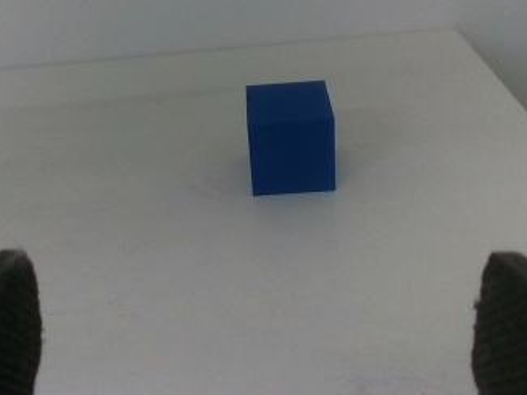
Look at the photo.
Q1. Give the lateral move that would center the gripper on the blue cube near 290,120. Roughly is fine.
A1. right by 3 cm

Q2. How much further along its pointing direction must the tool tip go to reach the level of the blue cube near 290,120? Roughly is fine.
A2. 30 cm

